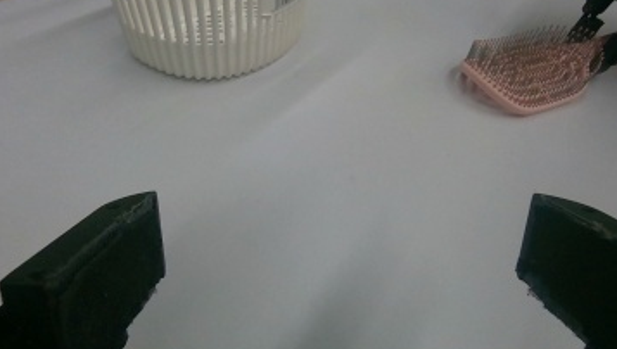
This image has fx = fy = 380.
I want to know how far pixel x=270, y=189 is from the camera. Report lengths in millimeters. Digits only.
220
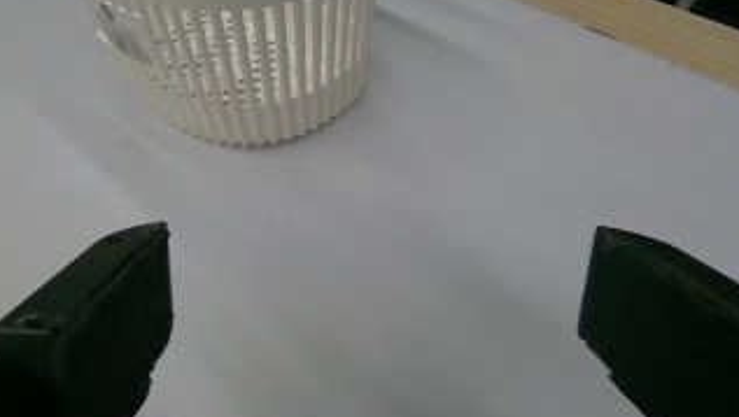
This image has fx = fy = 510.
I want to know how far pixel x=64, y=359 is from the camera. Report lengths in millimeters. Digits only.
58
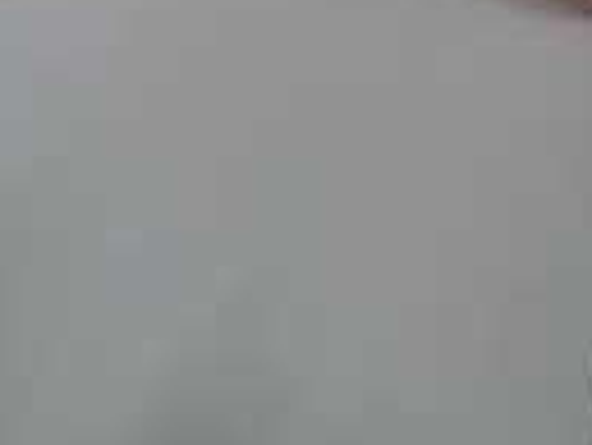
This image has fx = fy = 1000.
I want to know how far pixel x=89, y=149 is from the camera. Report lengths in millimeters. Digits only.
229
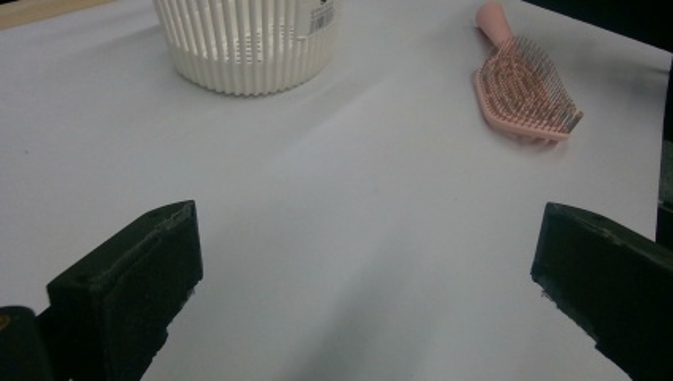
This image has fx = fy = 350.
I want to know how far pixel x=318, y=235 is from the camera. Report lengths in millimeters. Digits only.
204
